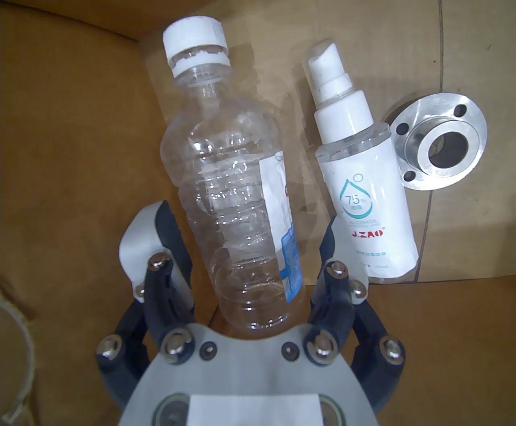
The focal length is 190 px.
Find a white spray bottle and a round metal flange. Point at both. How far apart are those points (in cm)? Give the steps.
White spray bottle: at (355, 155), depth ≈ 9.4 cm
Round metal flange: at (434, 154), depth ≈ 11.0 cm
Offset in the image plane ≈ 5.9 cm
Depth offset = 11.0 − 9.4 = 1.6 cm
Total distance = √(offset in the image plane² + depth offset²) = √(5.9² + 1.6²) = 6.1 cm
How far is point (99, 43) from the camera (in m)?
0.10
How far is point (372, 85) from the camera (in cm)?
10.8
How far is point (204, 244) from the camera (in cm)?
11.7
